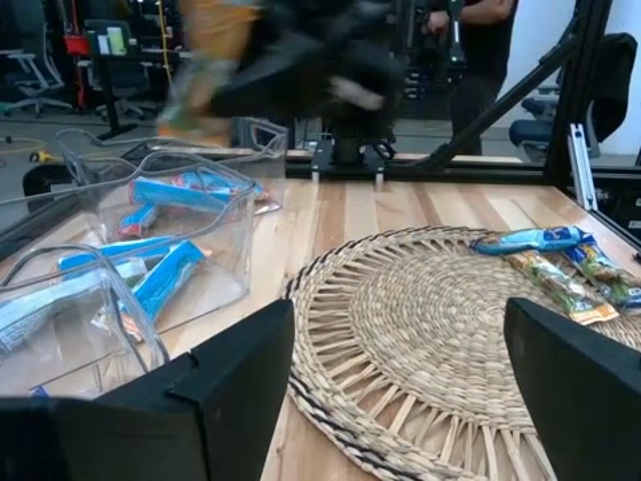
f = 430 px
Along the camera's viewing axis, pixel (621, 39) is 208.7 cm out.
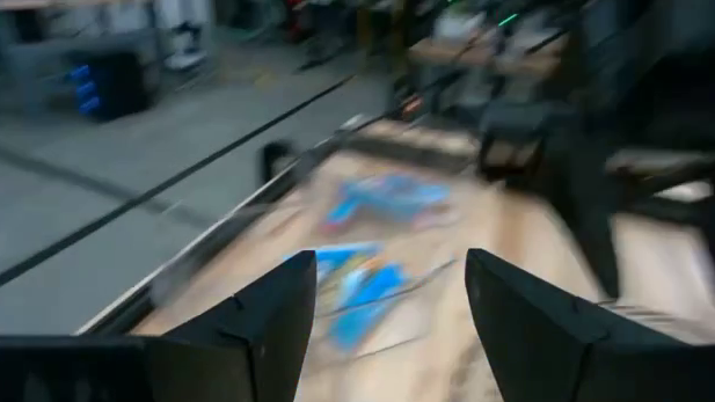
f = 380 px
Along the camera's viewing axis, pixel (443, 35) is 201.0 cm out.
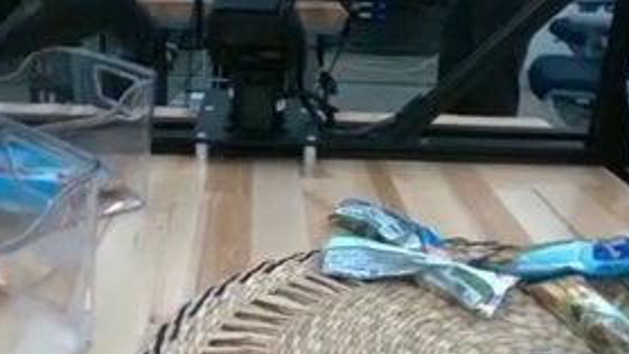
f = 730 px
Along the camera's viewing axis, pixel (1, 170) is 54.9 cm out.
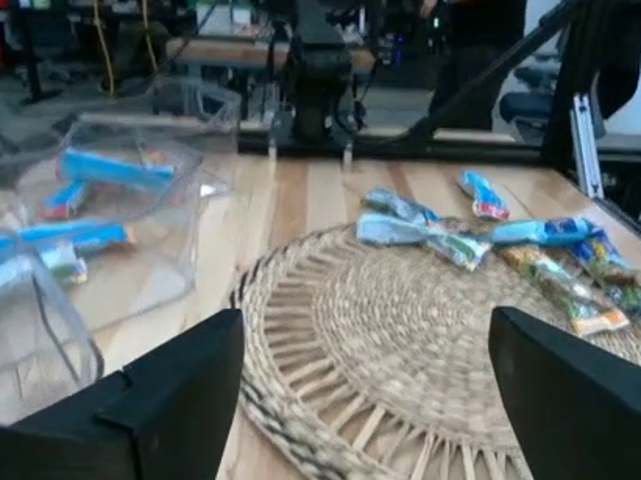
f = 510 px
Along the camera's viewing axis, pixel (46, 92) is 431.6 cm out.
